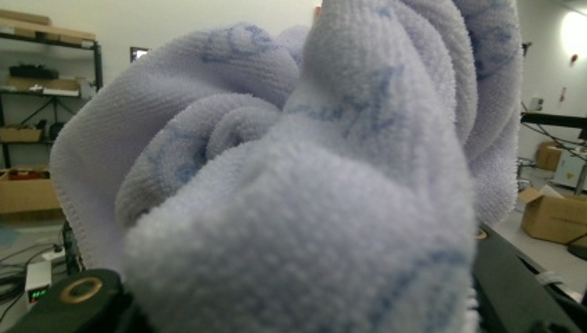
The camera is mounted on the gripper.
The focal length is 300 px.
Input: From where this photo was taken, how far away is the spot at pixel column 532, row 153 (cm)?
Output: 446.6 cm
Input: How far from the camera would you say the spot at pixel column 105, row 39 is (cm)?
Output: 242.5 cm
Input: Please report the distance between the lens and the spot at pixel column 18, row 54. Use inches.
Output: 90.7 in
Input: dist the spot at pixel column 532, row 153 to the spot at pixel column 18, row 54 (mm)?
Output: 6128 mm
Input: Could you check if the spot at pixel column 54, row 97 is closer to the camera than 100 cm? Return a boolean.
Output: False
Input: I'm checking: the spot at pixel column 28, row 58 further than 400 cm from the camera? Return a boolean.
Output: False
